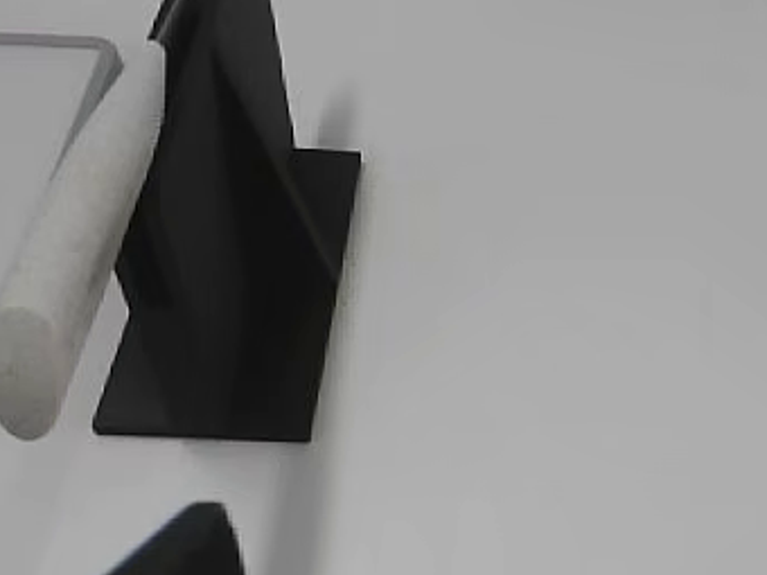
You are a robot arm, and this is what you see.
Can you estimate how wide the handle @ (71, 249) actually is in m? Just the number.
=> 0.021
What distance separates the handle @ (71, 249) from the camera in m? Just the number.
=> 0.263
